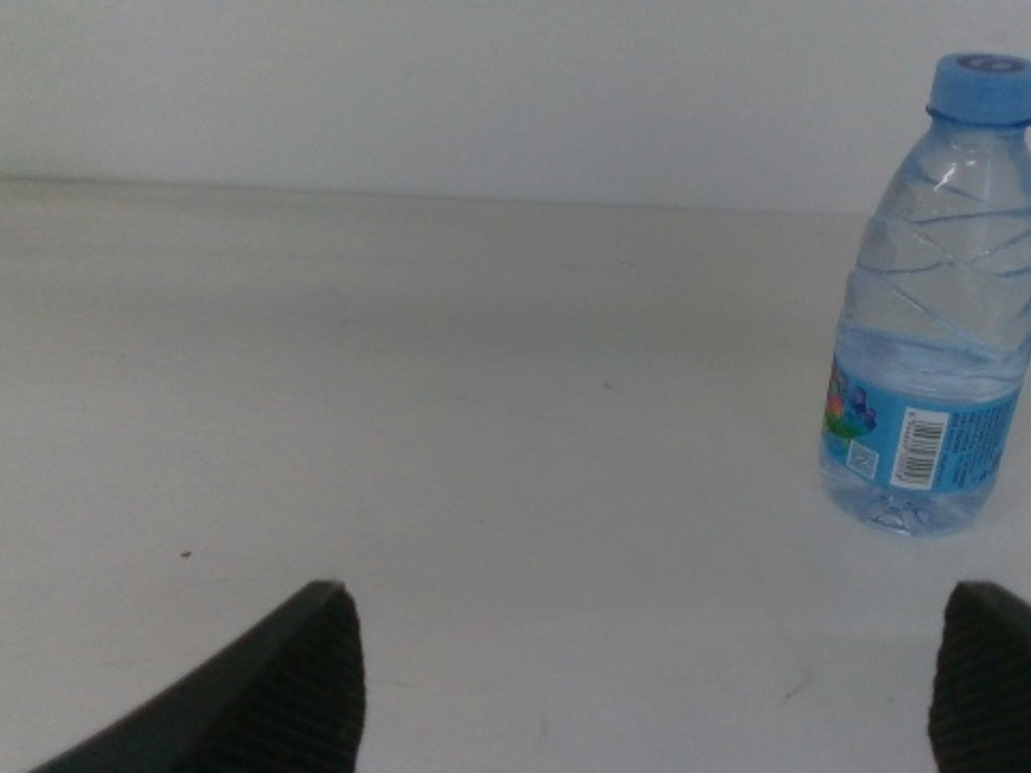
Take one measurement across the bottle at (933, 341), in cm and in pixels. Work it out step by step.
Real size ~ 16.5 cm
Opposite edges: (889, 530), (1000, 57)
Apparent size = sqrt((1000 - 889)**2 + (530 - 57)**2) = 486 px
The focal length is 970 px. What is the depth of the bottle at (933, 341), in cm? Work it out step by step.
Distance from the camera = focal length * real size / apparent size = 970 * 16.5 / 486 = 32.9 cm
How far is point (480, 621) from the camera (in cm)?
32.3
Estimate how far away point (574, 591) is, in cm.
33.6
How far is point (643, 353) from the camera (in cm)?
47.4
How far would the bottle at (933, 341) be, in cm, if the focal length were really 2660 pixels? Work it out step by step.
Distance from the camera = focal length * real size / apparent size = 2660 * 16.5 / 486 = 90.3 cm
